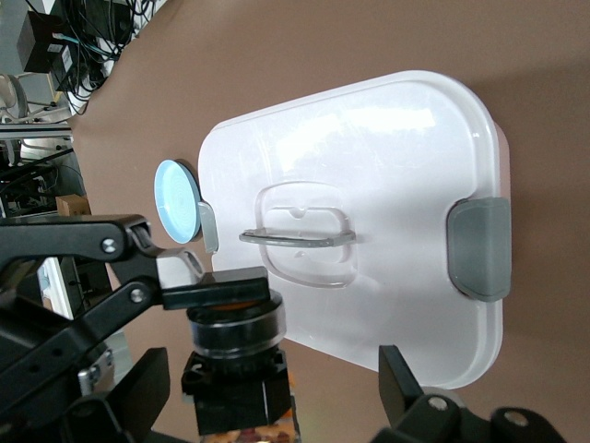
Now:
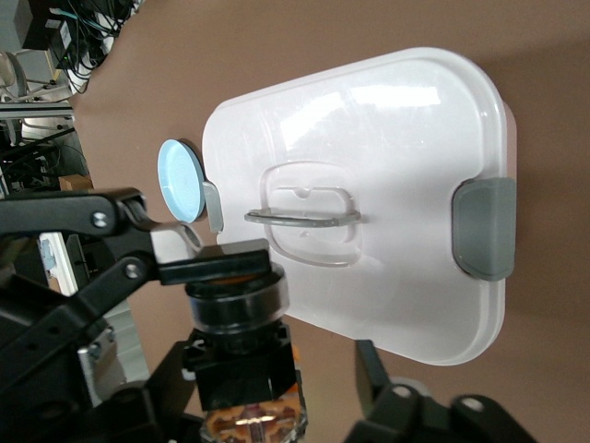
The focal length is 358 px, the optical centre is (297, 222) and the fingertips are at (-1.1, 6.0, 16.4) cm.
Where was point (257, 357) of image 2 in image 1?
[254, 382]
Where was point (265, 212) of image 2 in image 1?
[261, 232]
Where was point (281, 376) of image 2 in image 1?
[277, 401]
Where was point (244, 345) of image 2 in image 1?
[242, 369]
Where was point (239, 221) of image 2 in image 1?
[234, 242]
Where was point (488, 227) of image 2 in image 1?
[483, 247]
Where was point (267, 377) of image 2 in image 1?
[264, 401]
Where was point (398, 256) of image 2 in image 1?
[394, 276]
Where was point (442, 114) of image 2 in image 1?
[434, 135]
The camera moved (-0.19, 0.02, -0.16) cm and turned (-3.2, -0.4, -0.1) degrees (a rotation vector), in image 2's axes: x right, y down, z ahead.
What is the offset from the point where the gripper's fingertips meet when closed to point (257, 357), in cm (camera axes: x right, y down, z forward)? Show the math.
Same point in image 1: (254, 382)
Lens distortion: small
With the camera's turn undone = (254, 382) rotated by (3.2, 0.4, 0.1) degrees = (257, 358)
Parallax in y = 358 - 357 = 1 px, too small to triangulate
Estimated depth: about 14.5 cm
Right of the camera = (x - centre x) * depth / focal length = (257 - 297) * 14.5 / 358 = -1.6 cm
Down from the camera = (y - centre y) * depth / focal length = (357 - 222) * 14.5 / 358 = 5.5 cm
From the fingertips = (right, down, depth) - fingertips = (-1.6, 5.5, 14.5) - (-1.1, 6.0, 16.4) = (-0.5, -0.5, -1.9) cm
Would the fingertips close on that exact spot? yes
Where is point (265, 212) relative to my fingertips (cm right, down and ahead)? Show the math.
Same point in image 1: (261, 232)
Lens distortion: small
With the camera's turn undone = (261, 232) rotated by (3.2, 0.4, 0.1) degrees = (264, 212)
Parallax in x = 264 - 265 = -1 px, too small to triangulate
Estimated depth: about 35.7 cm
Right of the camera = (x - centre x) * depth / focal length = (265 - 297) * 35.7 / 358 = -3.2 cm
Down from the camera = (y - centre y) * depth / focal length = (212 - 222) * 35.7 / 358 = -1.0 cm
From the fingertips = (right, down, depth) - fingertips = (-3.2, -1.0, 35.7) - (-1.1, 6.0, 16.4) = (-2.1, -7.0, 19.3) cm
Would the fingertips close on that exact spot? no
